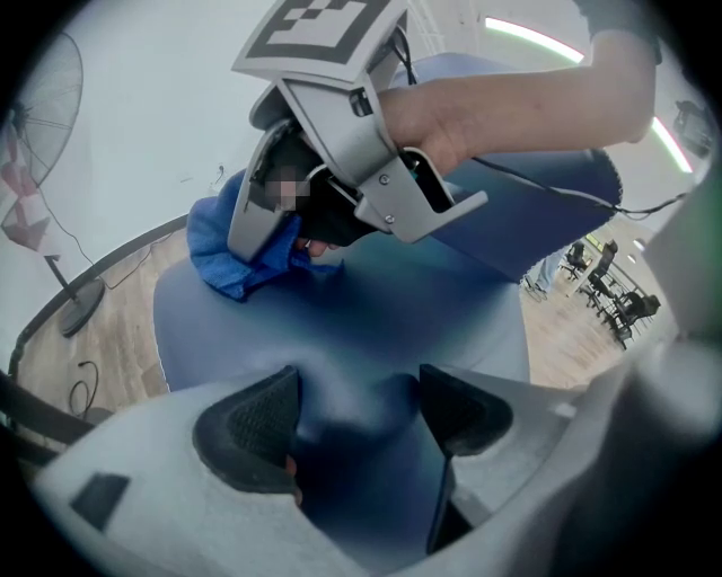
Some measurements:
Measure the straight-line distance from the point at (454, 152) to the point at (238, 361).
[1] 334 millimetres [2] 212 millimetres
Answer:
[2] 212 millimetres
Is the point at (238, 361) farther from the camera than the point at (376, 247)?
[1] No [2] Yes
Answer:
[1] No
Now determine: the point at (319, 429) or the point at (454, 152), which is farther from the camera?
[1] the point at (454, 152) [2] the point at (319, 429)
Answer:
[1] the point at (454, 152)
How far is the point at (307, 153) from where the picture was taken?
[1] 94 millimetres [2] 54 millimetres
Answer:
[1] 94 millimetres
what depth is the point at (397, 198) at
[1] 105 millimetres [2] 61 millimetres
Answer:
[1] 105 millimetres
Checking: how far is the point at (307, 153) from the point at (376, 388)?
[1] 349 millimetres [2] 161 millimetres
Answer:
[2] 161 millimetres
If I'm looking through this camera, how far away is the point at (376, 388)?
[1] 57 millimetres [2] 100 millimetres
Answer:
[2] 100 millimetres
